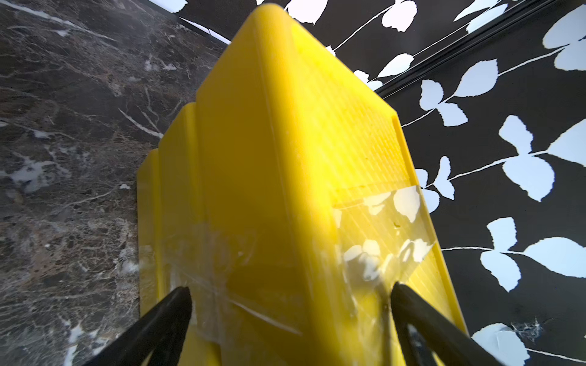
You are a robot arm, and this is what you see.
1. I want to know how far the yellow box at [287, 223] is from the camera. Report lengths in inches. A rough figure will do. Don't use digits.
three inches
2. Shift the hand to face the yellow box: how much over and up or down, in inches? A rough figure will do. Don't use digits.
zero inches left, two inches up
